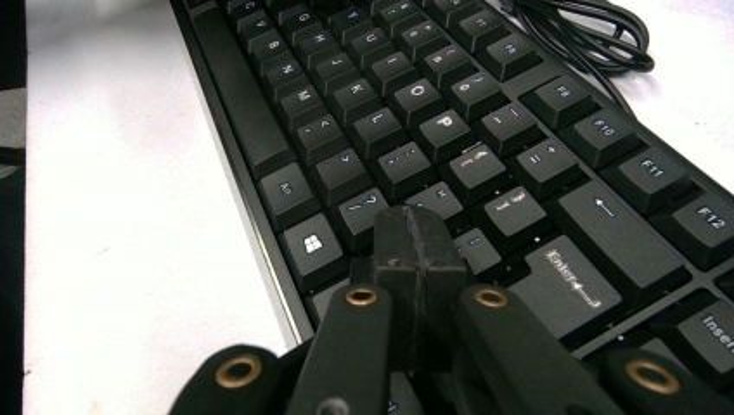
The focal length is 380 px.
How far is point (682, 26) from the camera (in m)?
0.17
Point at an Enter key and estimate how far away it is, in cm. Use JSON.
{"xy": [572, 280], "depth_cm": 9.9}
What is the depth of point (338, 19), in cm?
17.0
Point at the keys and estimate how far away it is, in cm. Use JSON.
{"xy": [407, 163], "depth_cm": 12.5}
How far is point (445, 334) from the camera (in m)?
0.07
